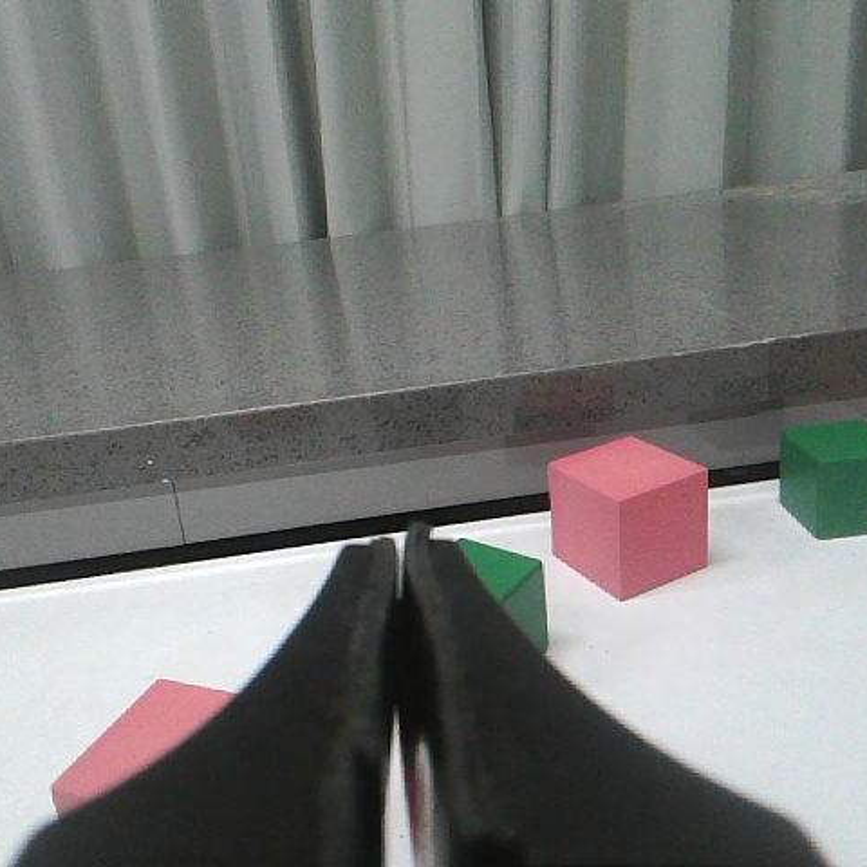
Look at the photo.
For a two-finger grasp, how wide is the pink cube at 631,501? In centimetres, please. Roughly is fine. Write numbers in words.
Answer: Eight centimetres
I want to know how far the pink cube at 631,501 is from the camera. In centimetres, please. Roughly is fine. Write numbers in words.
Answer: Forty-five centimetres
